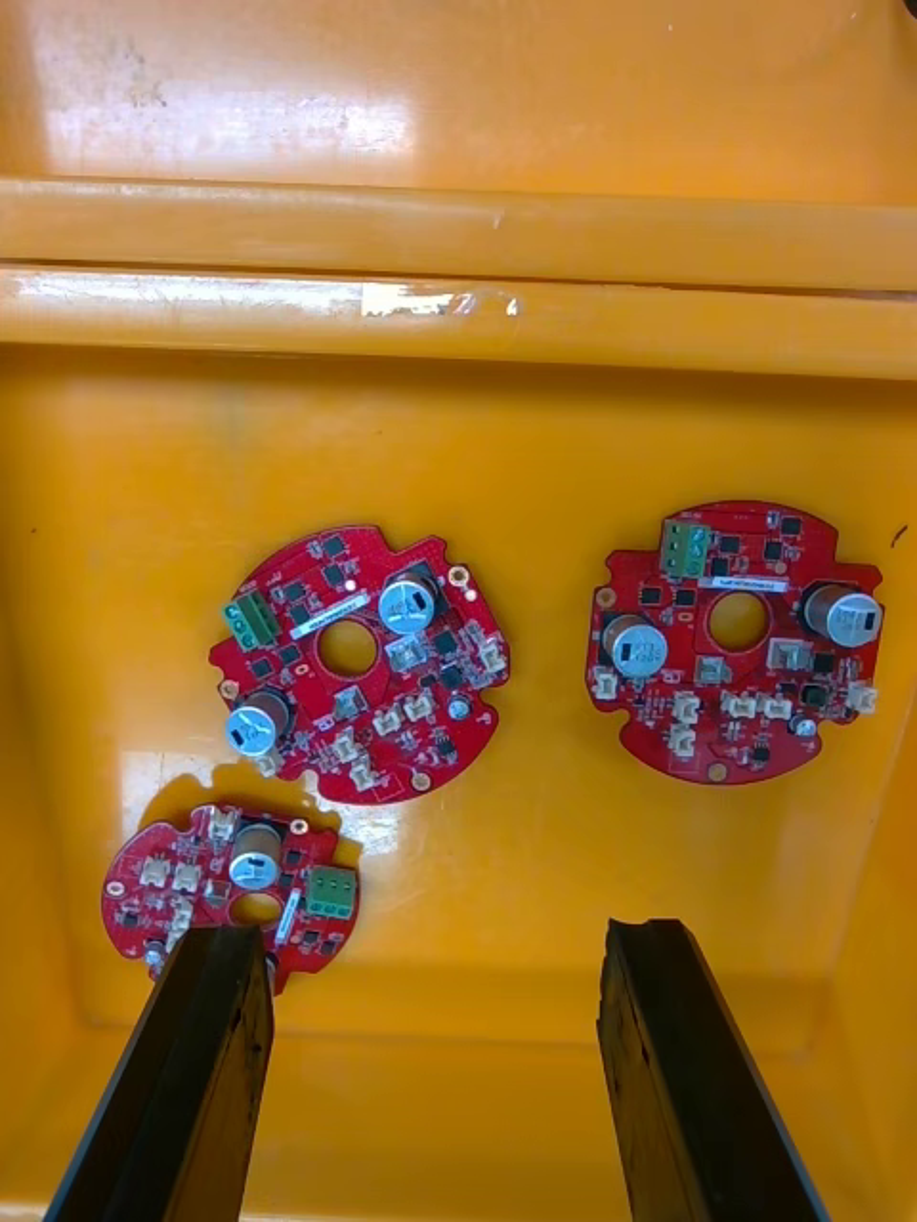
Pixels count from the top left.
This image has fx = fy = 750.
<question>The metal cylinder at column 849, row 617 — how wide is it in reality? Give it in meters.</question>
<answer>0.015 meters.</answer>
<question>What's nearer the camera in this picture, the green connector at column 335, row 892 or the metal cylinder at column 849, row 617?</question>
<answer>The metal cylinder.</answer>
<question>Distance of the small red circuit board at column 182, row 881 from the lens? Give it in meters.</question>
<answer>0.257 meters.</answer>
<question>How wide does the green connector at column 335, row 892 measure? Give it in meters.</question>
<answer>0.016 meters.</answer>
